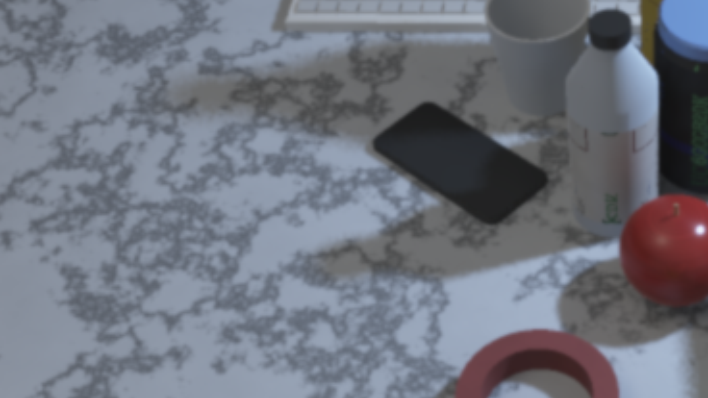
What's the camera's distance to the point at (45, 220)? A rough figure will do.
It's roughly 4 ft from the lens.
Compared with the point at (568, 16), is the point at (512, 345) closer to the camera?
yes
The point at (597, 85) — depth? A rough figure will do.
Approximately 3 ft.
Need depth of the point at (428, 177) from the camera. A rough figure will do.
Roughly 4 ft from the viewpoint.
